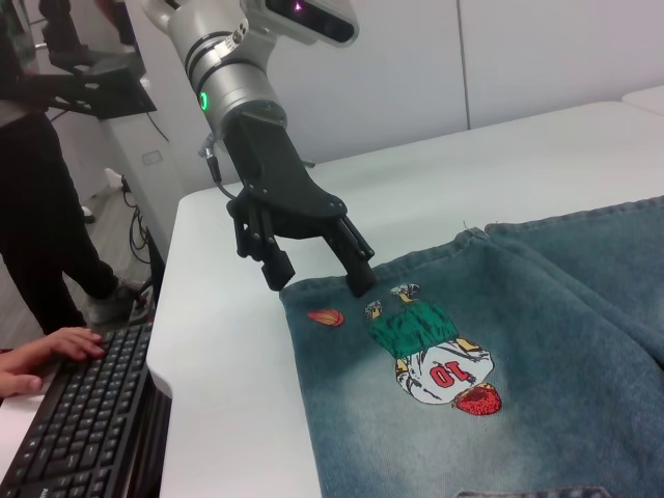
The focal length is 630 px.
the depth at the black keyboard located at (x=82, y=415)?
1) 37.9 centimeters 2) 73.2 centimeters 3) 10.2 centimeters 4) 19.7 centimeters
2
How far does the point at (x=430, y=168) lie from the point of view of this shot?
1) 37.8 centimeters 2) 19.3 centimeters 3) 73.7 centimeters
3
What's the distance to the point at (x=602, y=431) from the camera position?
1) 32.7 centimeters 2) 56.7 centimeters
1
